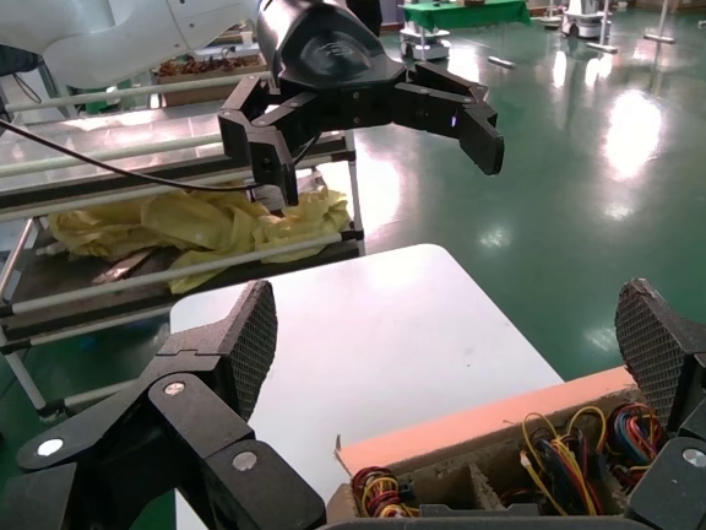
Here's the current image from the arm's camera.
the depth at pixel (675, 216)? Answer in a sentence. Pixel (675, 216) sits 256.6 centimetres from the camera.
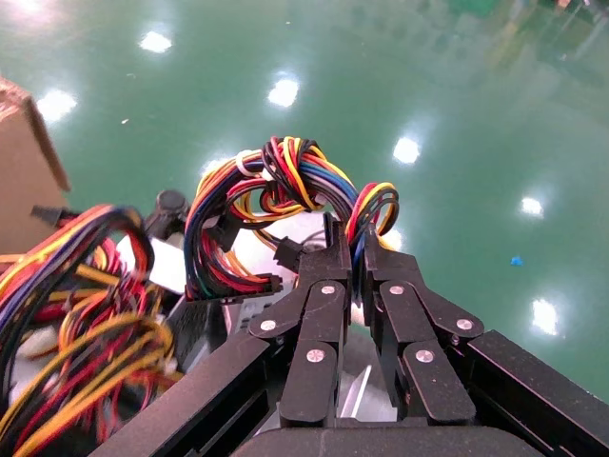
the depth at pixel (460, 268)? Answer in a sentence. Pixel (460, 268) sits 174.7 centimetres from the camera.
